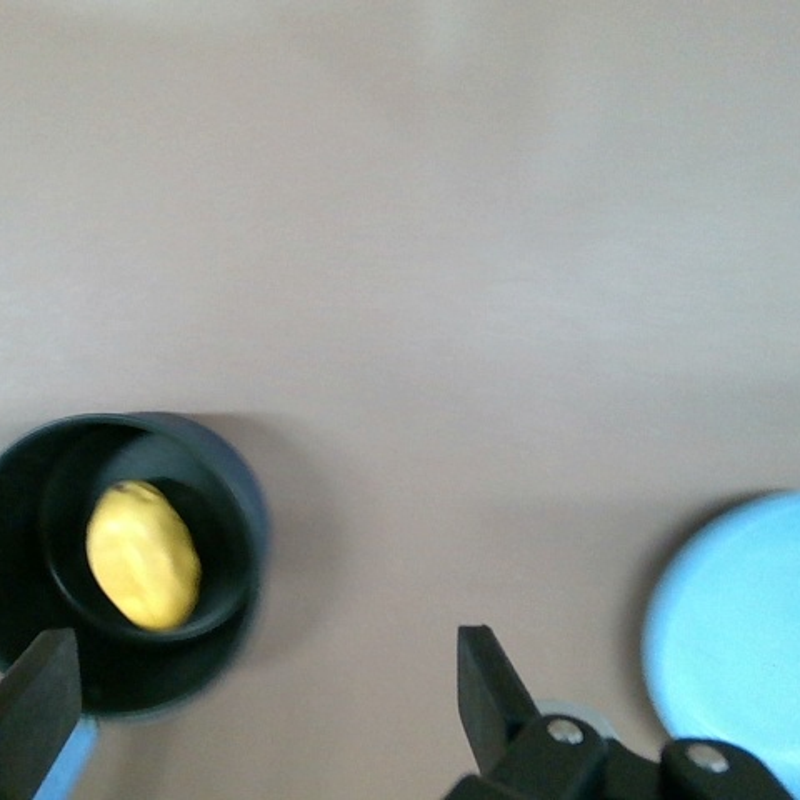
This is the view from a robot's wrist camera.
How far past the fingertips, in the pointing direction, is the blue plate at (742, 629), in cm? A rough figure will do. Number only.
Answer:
23
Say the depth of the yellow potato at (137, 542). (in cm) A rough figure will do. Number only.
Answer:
38
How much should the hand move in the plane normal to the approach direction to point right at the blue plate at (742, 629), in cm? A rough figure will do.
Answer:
29 right; 11 down
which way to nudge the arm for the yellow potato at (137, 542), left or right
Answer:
left
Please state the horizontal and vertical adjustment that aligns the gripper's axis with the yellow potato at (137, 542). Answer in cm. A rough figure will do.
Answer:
9 left; 5 down
